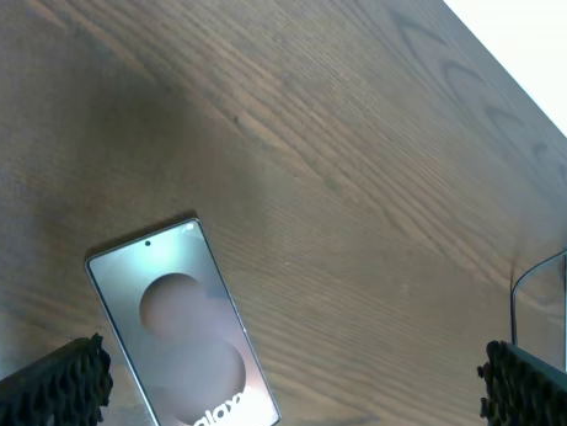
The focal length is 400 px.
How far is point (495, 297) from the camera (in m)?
0.50
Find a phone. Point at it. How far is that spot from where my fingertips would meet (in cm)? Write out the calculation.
Where the fingertips would meet: at (300, 363), depth ~ 9.5 cm
Phone: at (174, 318), depth ~ 26.9 cm
Forward = object depth - fingertip depth = 26.9 - 9.5 = 17.4 cm
Right of the fingertips ~ -8.7 cm
Down from the fingertips ~ 3.1 cm
Total distance = sqrt(forward**2 + right**2 + down**2) = sqrt(17.4**2 + (-8.7)**2 + 3.1**2) = 19.7 cm
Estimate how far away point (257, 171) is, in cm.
32.6
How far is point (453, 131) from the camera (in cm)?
50.3
